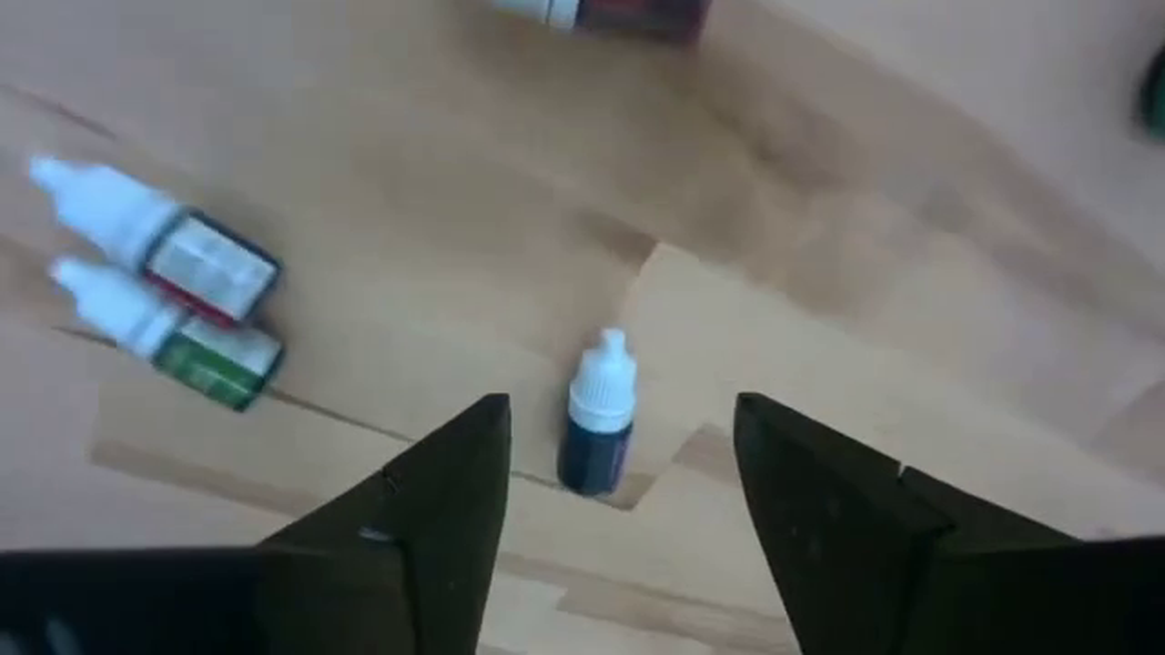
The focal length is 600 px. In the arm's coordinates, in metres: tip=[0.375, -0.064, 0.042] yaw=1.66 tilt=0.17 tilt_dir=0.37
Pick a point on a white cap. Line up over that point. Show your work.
White cap: at (601, 408)
Spot straight below the gripper: (611, 297)
Error right in the image ≈ -0.002 m
Error up in the image ≈ -0.028 m
Image right, in the arm's axes = (cos(yaw), sin(yaw)) = (cos(1.66), sin(1.66)) = (-0.089, 0.996)
Image up, in the arm's axes = (-sin(yaw), cos(yaw)) = (-0.996, -0.089)
Move = error right × image right + error up × image up = -0.002 × (-0.089, 0.996) + (-0.028) × (-0.996, -0.089) = (0.028, 0.001) m
New position = tip + move = (0.375, -0.064) + (0.028, 0.001) = (0.403, -0.063) m
Length of the move = √(0.028² + 0.001²) = 0.028 m
Lined up already (within 0.02 m)? 0.028 ≥ 0.02, so no
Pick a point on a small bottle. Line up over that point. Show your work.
Small bottle: at (221, 361)
Spot straight below the gripper: (611, 297)
Error right in the image ≈ -0.092 m
Error up in the image ≈ -0.005 m
Image right, in the arm's axes = (cos(yaw), sin(yaw)) = (cos(1.66), sin(1.66)) = (-0.089, 0.996)
Image up, in the arm's axes = (-sin(yaw), cos(yaw)) = (-0.996, -0.089)
Move = error right × image right + error up × image up = -0.092 × (-0.089, 0.996) + (-0.005) × (-0.996, -0.089) = (0.013, -0.091) m
New position = tip + move = (0.375, -0.064) + (0.013, -0.091) = (0.388, -0.155) m
Length of the move = √(0.013² + (-0.091)²) = 0.092 m
Lined up already (within 0.02 m)? 0.092 ≥ 0.02, so no
